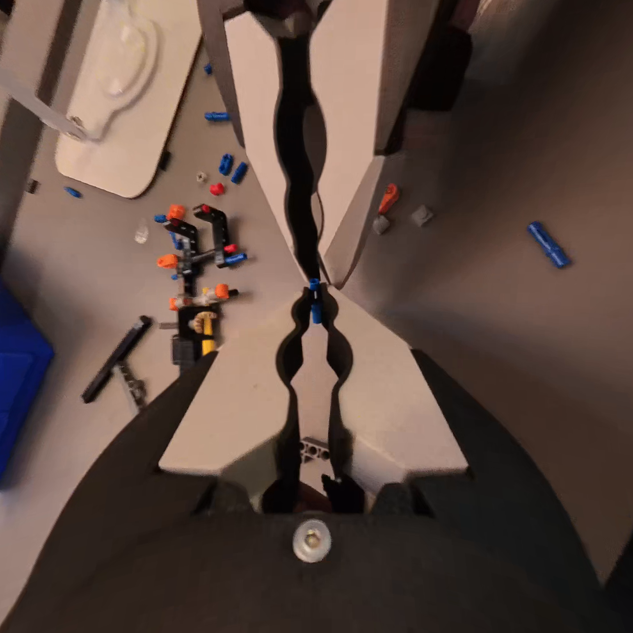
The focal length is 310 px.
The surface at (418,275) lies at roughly 0.169 meters from the camera.
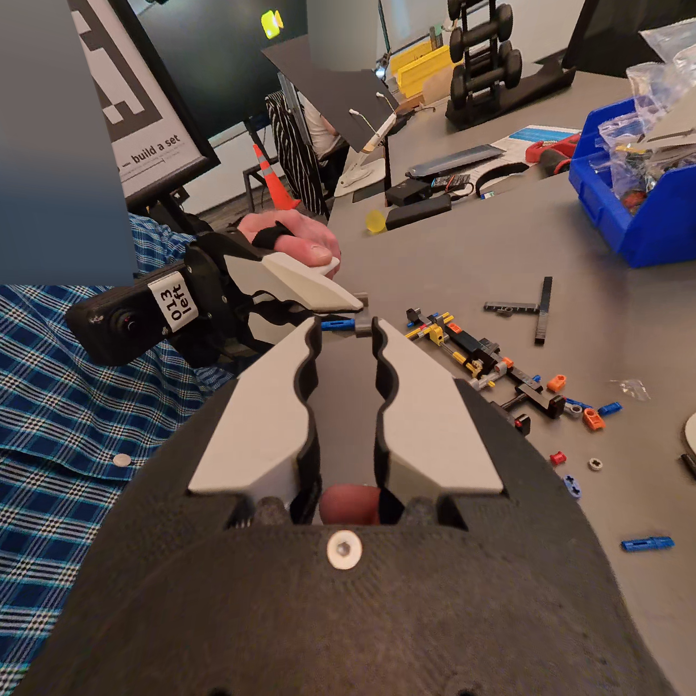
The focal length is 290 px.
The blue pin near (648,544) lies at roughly 0.171 meters from the camera.
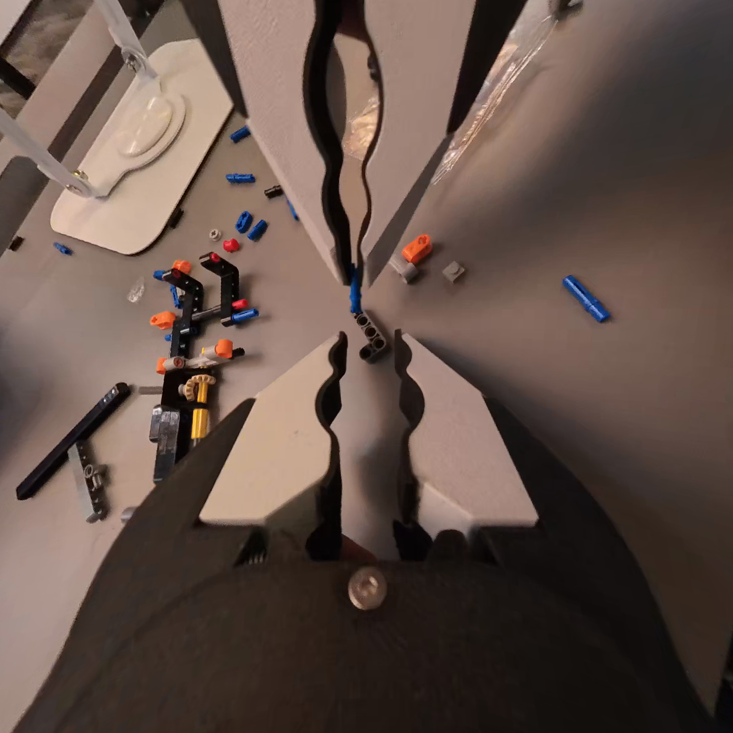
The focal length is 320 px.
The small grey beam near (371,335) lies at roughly 0.164 meters from the camera.
